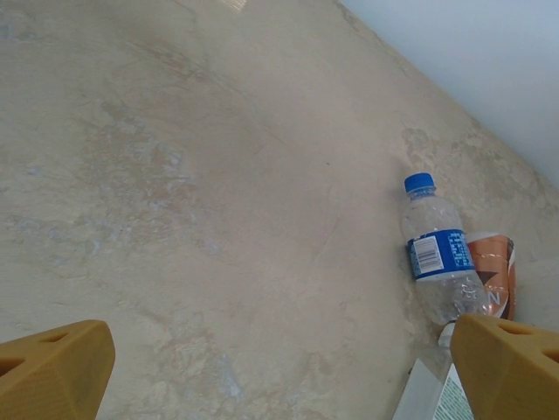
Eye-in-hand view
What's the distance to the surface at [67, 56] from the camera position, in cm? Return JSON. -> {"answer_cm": 26}
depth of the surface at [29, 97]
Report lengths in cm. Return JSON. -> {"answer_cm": 24}
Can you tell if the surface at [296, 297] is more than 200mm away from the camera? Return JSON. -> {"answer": true}
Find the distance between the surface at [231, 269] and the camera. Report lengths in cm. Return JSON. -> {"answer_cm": 27}
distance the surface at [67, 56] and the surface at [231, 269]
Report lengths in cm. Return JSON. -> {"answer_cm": 21}
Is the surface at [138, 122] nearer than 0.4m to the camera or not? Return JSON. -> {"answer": true}
